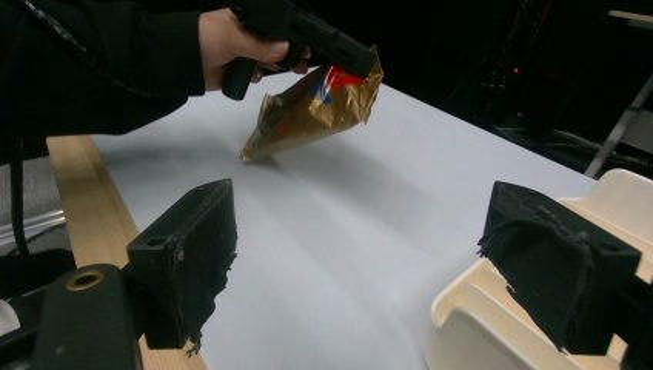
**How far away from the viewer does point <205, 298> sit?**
7.7 cm

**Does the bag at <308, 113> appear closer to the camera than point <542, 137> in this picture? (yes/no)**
yes

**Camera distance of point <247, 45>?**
29.6 cm

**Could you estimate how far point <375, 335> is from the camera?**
24.8 cm

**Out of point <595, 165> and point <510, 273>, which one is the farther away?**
point <595, 165>

